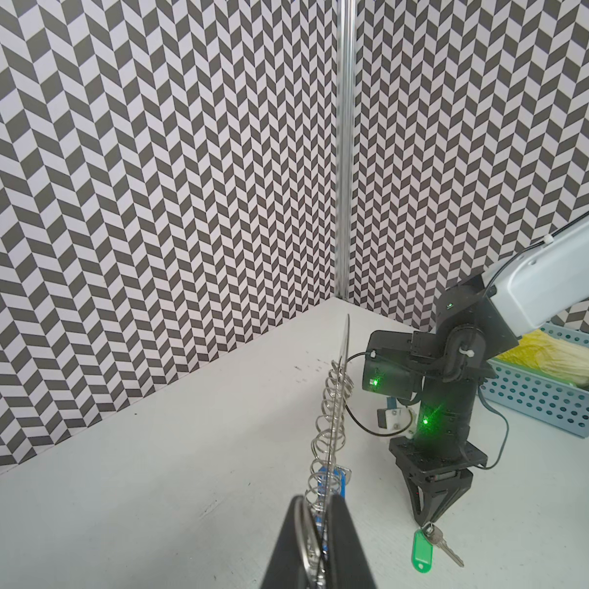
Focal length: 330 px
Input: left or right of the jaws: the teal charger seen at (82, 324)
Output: I can't spot any teal charger.
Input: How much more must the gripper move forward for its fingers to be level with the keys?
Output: approximately 16.8 cm
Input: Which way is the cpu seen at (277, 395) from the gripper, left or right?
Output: No cpu in view, so I can't say.
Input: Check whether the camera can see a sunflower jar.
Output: no
